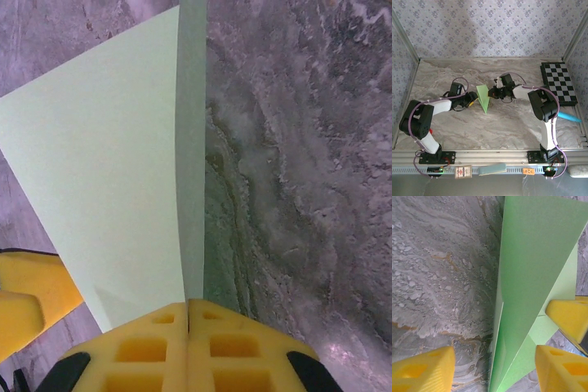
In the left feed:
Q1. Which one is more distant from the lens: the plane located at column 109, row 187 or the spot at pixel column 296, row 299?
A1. The plane located at column 109, row 187.

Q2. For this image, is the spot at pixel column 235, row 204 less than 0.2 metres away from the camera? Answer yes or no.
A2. Yes.

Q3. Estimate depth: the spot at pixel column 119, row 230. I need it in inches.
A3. Approximately 5.5 inches.

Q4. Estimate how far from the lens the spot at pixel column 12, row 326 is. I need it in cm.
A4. Approximately 11.7 centimetres.

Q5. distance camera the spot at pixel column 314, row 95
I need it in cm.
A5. Approximately 9.7 centimetres.

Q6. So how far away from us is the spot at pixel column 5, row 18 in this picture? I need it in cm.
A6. Approximately 39.2 centimetres.

